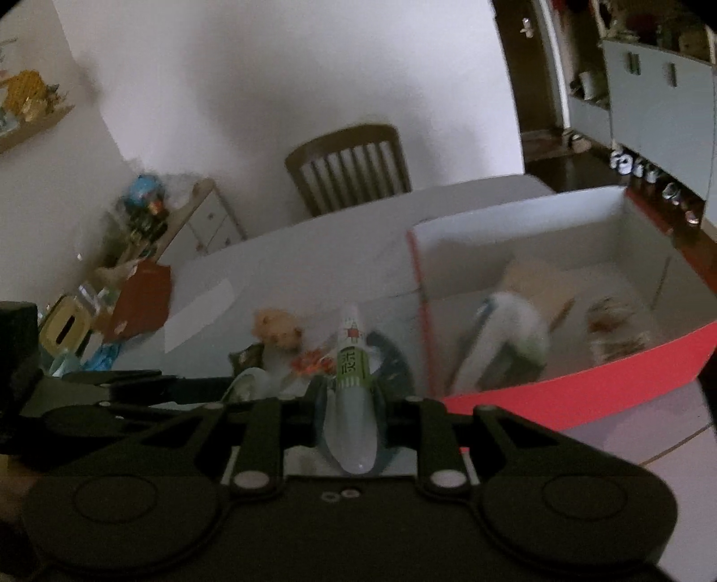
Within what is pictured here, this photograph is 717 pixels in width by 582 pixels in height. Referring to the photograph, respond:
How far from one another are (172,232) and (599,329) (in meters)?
1.15

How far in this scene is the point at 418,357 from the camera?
1.169 ft

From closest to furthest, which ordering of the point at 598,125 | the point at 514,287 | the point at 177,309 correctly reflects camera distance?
1. the point at 514,287
2. the point at 177,309
3. the point at 598,125

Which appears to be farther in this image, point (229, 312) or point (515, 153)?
point (515, 153)

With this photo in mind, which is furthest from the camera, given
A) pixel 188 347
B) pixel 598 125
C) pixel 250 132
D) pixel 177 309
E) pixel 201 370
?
pixel 598 125

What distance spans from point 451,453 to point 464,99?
133.4 centimetres

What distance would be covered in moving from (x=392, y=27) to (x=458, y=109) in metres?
0.41

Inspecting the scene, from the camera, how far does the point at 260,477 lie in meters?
0.06

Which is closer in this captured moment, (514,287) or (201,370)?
(514,287)

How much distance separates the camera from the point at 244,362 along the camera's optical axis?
399 millimetres

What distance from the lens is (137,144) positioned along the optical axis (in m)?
1.11

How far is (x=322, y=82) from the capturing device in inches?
39.97

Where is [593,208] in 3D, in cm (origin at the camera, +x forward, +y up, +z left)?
(29.7, 11.1, -27.8)

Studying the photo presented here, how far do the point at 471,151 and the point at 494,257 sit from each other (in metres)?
1.06

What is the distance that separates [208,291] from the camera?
0.63 m

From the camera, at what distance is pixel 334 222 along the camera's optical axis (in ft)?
2.11

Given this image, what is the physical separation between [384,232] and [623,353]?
42.1 centimetres

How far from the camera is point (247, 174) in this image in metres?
1.26

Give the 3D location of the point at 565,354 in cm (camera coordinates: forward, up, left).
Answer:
(28.5, -4.9, -21.6)

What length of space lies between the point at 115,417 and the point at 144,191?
132.7 cm

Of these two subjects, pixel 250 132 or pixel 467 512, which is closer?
pixel 467 512

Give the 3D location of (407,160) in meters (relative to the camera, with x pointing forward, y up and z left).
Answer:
(1.229, 0.579, -0.223)

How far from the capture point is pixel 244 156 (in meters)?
1.21
